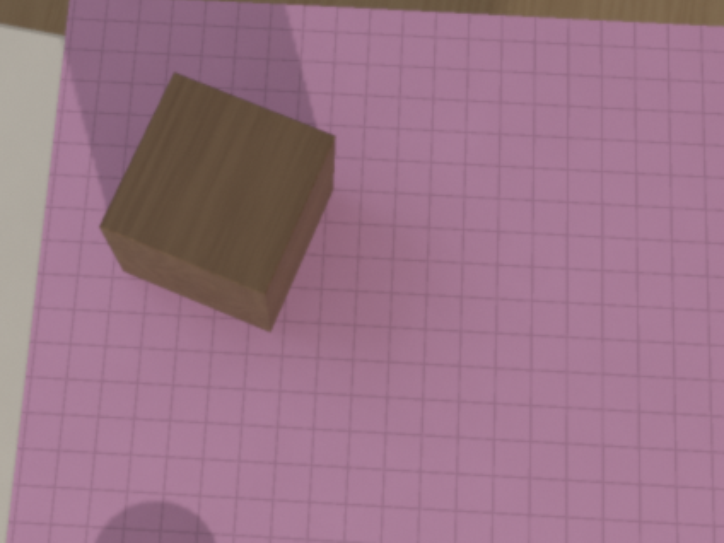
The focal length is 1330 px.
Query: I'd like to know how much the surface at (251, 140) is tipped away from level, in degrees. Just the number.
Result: 0
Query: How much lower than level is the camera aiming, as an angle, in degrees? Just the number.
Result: 75
